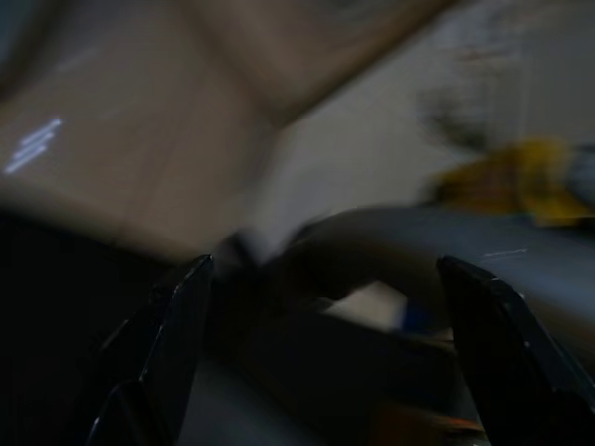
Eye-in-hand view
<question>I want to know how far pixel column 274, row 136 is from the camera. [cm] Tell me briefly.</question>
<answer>Depth: 95.0 cm.</answer>
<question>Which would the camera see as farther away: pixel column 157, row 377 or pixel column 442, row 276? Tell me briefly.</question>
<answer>I think pixel column 442, row 276.</answer>
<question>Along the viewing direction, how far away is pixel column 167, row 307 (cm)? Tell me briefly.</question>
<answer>About 7.9 cm.</answer>
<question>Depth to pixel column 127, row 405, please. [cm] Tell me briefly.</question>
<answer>Its depth is about 6.4 cm.</answer>
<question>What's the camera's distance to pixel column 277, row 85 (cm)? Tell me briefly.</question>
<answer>The depth is 93.9 cm.</answer>
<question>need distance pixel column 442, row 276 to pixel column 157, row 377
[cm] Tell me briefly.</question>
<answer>Around 8.1 cm.</answer>
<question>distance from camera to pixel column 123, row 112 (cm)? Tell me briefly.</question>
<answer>It's 81.0 cm away.</answer>
